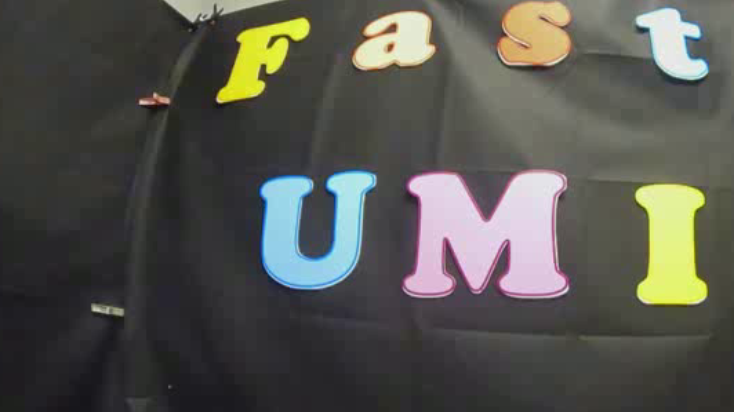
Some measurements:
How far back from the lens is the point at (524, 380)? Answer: 79.1 centimetres
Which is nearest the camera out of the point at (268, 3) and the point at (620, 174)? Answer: the point at (620, 174)
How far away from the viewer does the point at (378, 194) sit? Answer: 107.5 centimetres
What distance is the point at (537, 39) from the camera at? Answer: 114.1 centimetres
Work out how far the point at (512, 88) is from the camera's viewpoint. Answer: 108.5 centimetres
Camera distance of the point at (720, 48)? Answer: 92.6 centimetres
